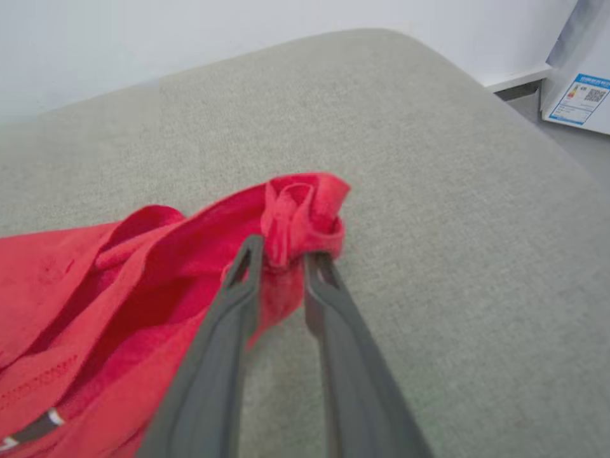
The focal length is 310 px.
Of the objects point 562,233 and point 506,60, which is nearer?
point 562,233

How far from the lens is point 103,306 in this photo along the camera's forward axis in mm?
132

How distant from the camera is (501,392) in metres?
0.146

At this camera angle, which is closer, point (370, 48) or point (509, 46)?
point (370, 48)

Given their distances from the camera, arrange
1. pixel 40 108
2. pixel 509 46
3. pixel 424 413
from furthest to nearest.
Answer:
pixel 509 46 → pixel 40 108 → pixel 424 413

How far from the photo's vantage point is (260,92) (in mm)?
281

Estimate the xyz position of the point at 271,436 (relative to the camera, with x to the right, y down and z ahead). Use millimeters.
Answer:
(-15, 91, 136)

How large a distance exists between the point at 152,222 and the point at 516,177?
23.7cm

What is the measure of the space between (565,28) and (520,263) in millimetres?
826

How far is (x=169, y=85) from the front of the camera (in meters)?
0.300

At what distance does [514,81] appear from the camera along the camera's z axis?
76.4cm

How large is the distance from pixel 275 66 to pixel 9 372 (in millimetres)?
312

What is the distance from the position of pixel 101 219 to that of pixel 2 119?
43.0 cm

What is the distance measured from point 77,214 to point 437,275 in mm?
233

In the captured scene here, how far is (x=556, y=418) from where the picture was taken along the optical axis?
0.456 feet

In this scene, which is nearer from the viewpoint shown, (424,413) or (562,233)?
(424,413)

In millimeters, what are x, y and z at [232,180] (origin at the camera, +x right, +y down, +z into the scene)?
(-51, -35, 216)

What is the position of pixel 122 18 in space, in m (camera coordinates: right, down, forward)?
(-0.247, -0.287, 0.391)

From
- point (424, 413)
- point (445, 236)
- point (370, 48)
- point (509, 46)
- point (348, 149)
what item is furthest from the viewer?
point (509, 46)

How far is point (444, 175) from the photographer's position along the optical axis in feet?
0.719

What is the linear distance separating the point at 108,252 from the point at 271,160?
123 mm

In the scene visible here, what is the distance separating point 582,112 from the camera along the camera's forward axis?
715mm

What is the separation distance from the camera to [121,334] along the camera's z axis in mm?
134
